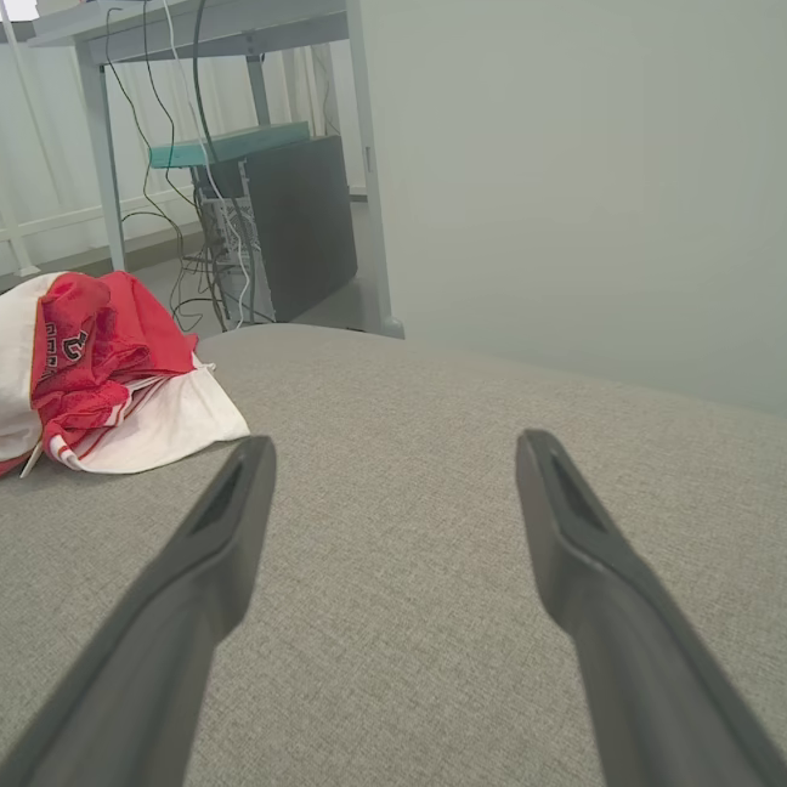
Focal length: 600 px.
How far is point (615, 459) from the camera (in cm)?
34.7
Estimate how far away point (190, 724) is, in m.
0.069
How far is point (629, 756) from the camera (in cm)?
6.1
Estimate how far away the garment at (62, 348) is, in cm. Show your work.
True size: about 13.2 cm
Edge pixels: (53, 275), (78, 468)
Size in pixels = sqrt((78 - 53)^2 + (468 - 275)^2) = 195 px
Depth = focal length * true size / size in pixels = 600 * 13.2 / 195 = 40.6 cm
